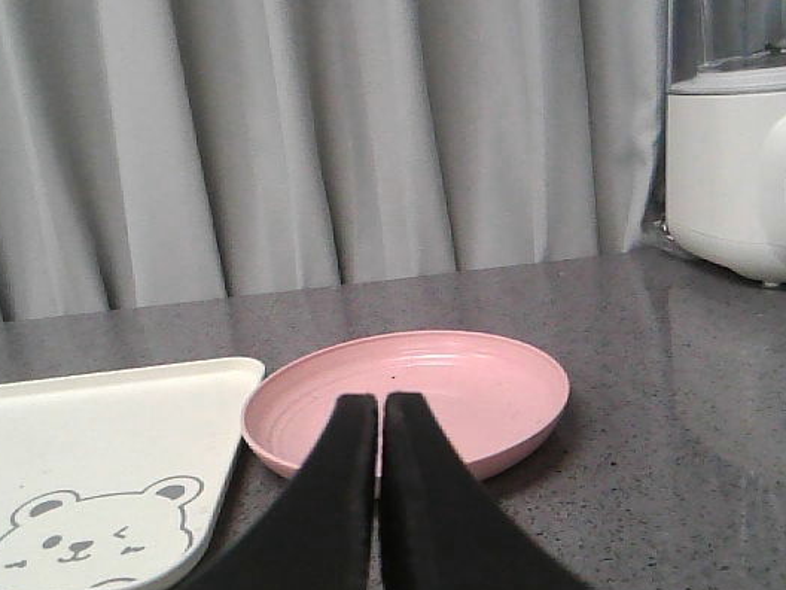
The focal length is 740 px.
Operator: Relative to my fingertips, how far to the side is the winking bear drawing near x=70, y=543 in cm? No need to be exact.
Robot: 16 centimetres to the left.
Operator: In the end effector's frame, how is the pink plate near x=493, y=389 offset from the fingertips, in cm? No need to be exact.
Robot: 8 centimetres to the right, then 18 centimetres down, then 32 centimetres forward.
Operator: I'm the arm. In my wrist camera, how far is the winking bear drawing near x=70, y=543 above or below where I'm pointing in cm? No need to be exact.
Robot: 20 centimetres down.
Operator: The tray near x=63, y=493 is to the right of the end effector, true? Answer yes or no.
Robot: No.
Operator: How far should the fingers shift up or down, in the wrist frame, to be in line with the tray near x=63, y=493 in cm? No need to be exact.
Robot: 21 centimetres down.
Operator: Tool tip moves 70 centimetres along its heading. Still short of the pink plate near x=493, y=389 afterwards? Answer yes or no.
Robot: No.
